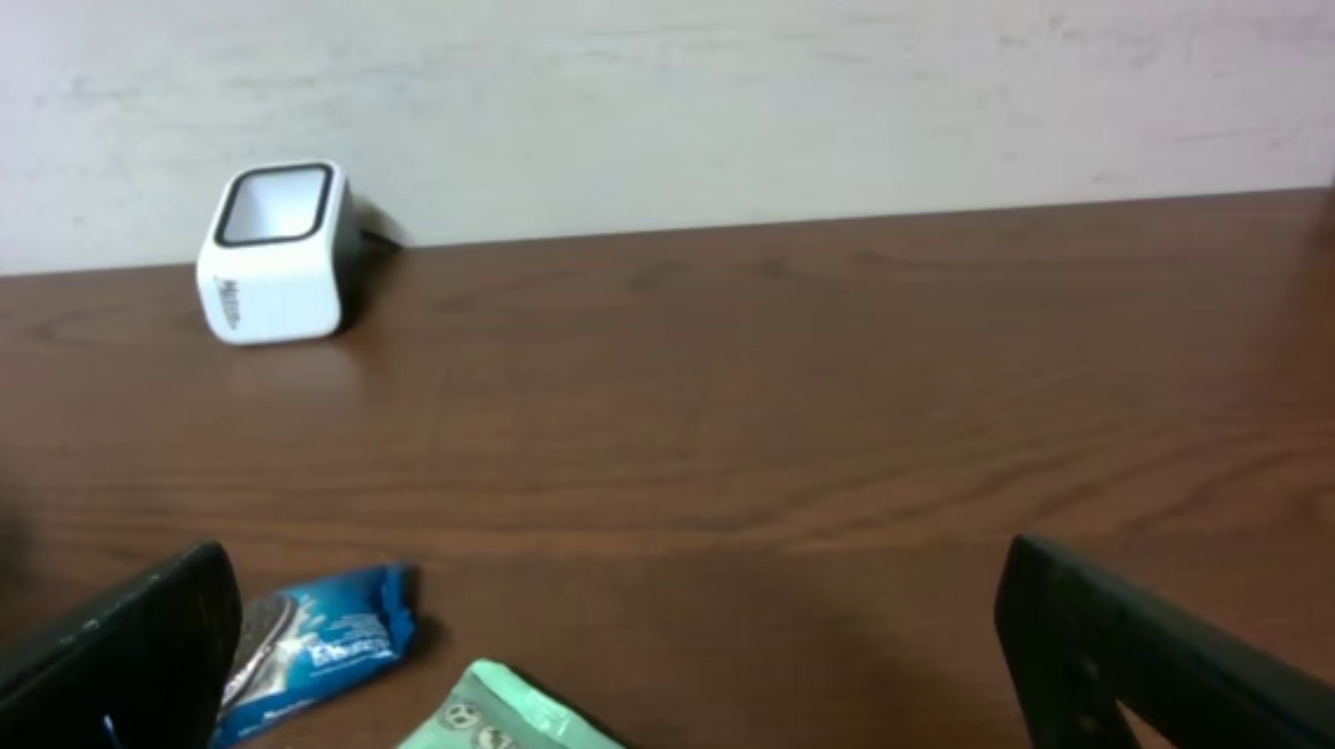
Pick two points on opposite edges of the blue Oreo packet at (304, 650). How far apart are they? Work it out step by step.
Actual size ≈ 4.1 cm
Edge pixels: (276, 594), (327, 696)
Size in pixels = √((327 - 276)² + (696 - 594)²) = 114 px
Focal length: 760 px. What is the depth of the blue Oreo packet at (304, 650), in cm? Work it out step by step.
Distance = focal length × actual size / size in pixels = 760 × 4.1 / 114 = 27.3 cm
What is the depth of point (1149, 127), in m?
0.59
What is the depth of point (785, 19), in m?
0.55
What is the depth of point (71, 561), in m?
0.35
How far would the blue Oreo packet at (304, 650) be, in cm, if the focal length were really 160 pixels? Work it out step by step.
Distance = focal length × actual size / size in pixels = 160 × 4.1 / 114 = 5.8 cm
